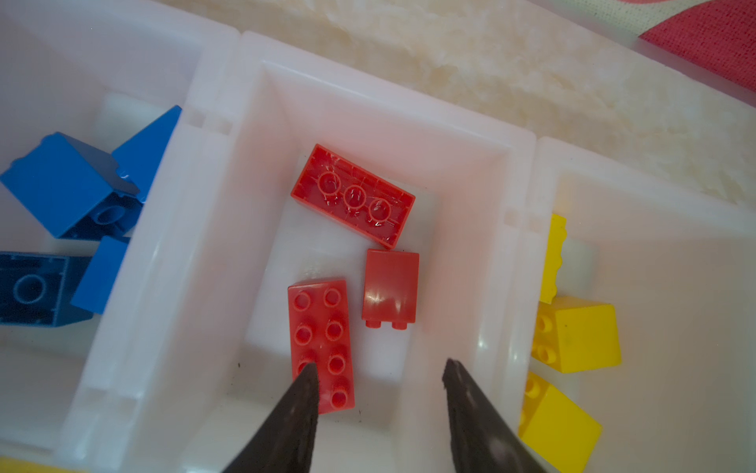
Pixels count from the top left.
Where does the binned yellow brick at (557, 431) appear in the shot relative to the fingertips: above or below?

below

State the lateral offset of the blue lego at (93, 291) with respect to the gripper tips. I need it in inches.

left: 5.4

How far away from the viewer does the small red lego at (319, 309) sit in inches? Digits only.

5.8

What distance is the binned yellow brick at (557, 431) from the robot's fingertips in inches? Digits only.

4.8

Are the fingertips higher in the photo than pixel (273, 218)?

no

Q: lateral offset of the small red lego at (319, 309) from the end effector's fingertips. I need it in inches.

left: 1.3

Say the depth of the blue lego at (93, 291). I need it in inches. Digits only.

5.0

